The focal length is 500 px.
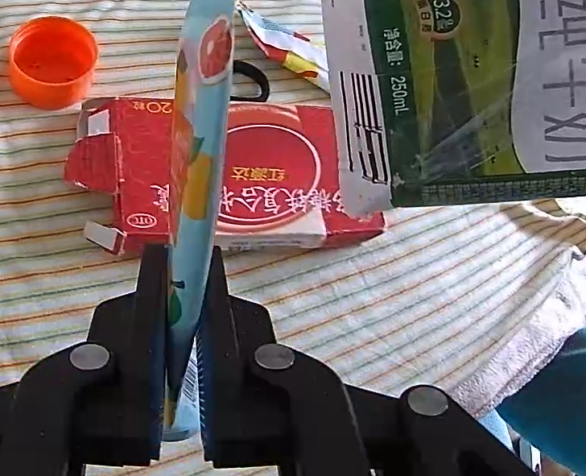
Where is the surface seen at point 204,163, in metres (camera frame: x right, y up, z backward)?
(-0.017, 0.014, -0.091)

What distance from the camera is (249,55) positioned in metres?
0.29

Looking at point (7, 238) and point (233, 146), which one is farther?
point (233, 146)

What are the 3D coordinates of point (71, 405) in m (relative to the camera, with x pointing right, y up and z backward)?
(-0.031, -0.027, -0.066)

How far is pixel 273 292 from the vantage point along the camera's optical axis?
0.781ft

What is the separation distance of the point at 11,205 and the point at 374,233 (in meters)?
0.18

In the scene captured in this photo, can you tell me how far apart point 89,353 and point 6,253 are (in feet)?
0.46

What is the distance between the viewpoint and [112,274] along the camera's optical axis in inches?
8.05

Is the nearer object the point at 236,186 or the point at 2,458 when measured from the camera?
the point at 2,458

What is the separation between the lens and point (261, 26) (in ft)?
0.98

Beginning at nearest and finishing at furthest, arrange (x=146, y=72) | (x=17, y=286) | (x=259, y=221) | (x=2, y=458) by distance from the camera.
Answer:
(x=2, y=458), (x=17, y=286), (x=259, y=221), (x=146, y=72)

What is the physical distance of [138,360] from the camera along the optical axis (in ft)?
0.26

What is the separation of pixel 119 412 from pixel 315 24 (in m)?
0.32

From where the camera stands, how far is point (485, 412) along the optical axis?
267 millimetres

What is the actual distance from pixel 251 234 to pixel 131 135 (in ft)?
0.23

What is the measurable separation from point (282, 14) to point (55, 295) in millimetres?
242

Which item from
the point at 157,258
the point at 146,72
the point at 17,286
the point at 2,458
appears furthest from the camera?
the point at 146,72

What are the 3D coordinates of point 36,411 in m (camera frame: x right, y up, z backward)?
(-0.036, -0.028, -0.064)

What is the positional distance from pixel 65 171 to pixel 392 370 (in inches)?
7.39

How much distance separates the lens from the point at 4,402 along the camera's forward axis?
7.0 cm

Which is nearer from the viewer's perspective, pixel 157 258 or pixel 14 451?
pixel 14 451

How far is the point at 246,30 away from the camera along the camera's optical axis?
0.976 ft

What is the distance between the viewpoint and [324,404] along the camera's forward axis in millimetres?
73
